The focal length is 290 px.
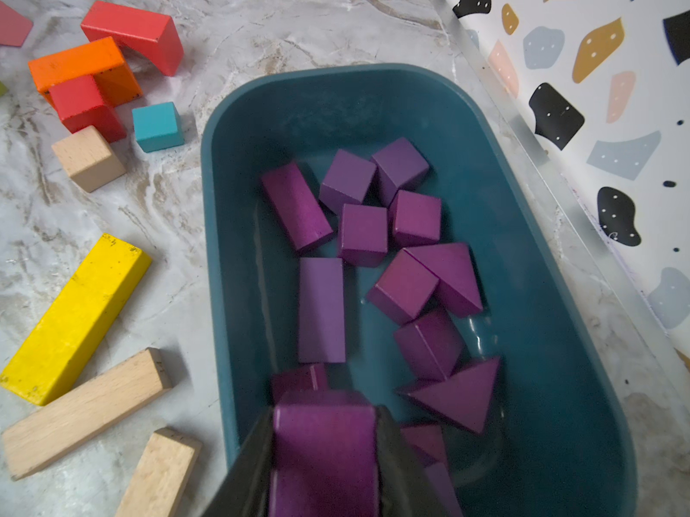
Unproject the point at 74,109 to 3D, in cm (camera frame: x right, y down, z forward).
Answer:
(-18.1, -9.3, 18.0)

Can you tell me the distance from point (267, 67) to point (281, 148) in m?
0.100

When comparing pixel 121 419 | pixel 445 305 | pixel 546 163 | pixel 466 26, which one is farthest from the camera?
pixel 466 26

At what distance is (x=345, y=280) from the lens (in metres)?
0.200

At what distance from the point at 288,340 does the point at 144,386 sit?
0.081m

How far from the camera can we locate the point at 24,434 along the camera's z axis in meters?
0.135

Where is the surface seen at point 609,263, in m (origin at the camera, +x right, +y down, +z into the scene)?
(0.223, 0.004, 0.263)

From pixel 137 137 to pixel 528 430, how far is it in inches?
11.91

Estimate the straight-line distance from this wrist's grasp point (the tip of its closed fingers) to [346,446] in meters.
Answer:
0.016

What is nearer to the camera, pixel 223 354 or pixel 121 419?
pixel 223 354

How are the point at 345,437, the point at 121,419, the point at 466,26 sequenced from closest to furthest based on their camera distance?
the point at 345,437
the point at 121,419
the point at 466,26

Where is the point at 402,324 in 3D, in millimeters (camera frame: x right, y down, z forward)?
(35, 39, 185)

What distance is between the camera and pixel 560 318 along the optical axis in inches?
5.82

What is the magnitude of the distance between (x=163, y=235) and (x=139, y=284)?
1.33 inches

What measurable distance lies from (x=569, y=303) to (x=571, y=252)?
11.6 centimetres

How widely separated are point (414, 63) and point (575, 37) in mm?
126

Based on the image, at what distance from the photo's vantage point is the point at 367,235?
0.181 metres

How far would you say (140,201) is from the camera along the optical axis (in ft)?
0.647

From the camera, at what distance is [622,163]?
245 mm

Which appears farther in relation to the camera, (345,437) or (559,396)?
(559,396)

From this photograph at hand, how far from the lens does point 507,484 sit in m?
0.161

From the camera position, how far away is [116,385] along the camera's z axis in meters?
0.148

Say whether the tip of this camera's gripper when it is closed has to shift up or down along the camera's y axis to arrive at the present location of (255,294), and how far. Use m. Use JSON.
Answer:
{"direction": "up", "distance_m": 0.029}

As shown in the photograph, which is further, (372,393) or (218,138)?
(372,393)

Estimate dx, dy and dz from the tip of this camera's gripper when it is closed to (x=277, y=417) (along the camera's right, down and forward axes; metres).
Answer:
(-0.013, -0.008, -0.014)

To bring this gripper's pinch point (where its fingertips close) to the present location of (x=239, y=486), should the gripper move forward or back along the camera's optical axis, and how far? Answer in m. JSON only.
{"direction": "back", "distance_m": 0.033}

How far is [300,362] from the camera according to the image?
0.580 feet
